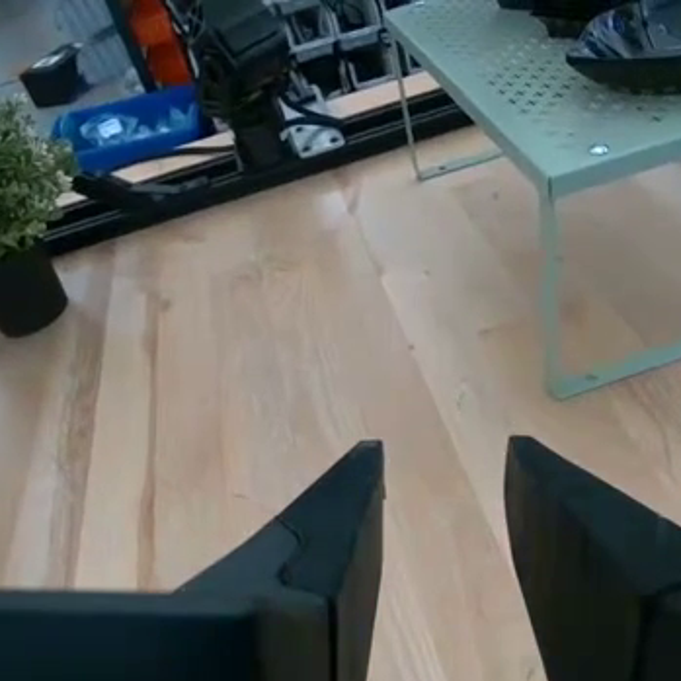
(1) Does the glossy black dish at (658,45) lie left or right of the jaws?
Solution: right
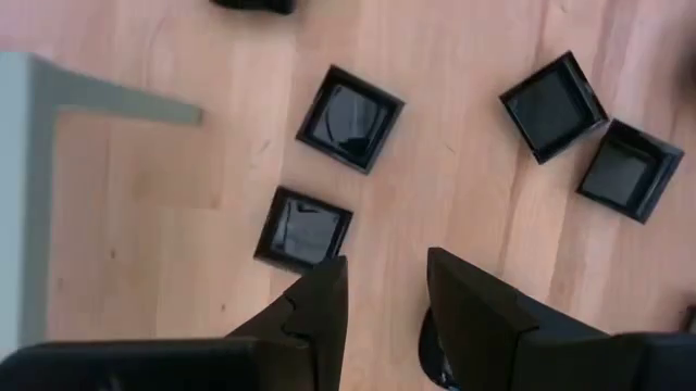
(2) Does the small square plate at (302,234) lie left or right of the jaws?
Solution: left
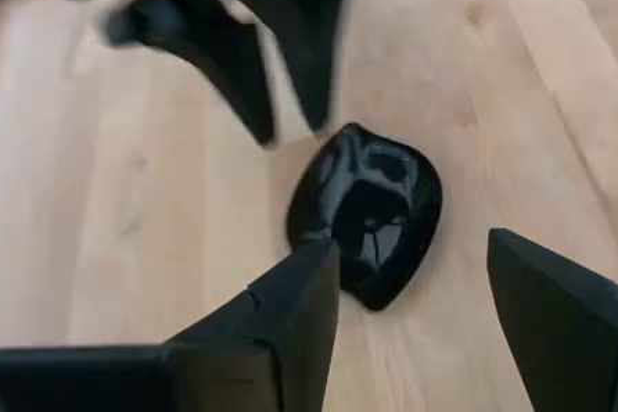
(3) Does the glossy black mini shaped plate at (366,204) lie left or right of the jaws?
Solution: left
